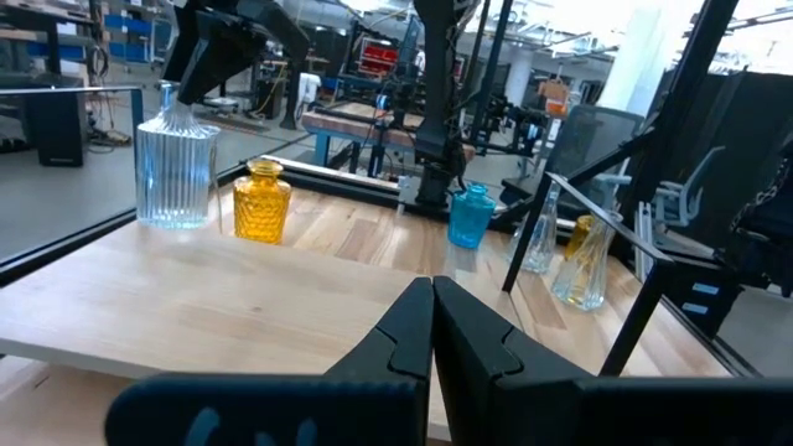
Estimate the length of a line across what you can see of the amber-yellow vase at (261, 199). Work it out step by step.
True span ≈ 6.7 cm
Endpoints: (234, 194), (288, 205)
Apparent span = √((288 - 234)² + (205 - 194)²) = 55 px
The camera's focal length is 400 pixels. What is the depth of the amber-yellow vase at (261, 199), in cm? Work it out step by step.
Depth = focal length × true span / apparent span = 400 × 6.7 / 55 = 48.7 cm
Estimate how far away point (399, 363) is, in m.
0.06
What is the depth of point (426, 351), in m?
0.07
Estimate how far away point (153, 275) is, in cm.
33.6
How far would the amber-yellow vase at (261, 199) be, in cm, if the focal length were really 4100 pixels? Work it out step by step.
Depth = focal length × true span / apparent span = 4100 × 6.7 / 55 = 499.5 cm
